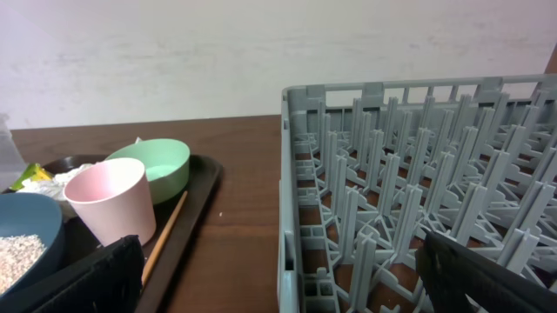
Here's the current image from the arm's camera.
<question>Relative to the pink cup at (109, 185), is a rightward gripper move in the camera view a move away from or toward it?</question>
<answer>away from</answer>
<question>To extend this photo's scene beyond the gripper, continuing away from the pink cup at (109, 185), should I add canvas on the right or left edge?</question>
<answer>right</answer>
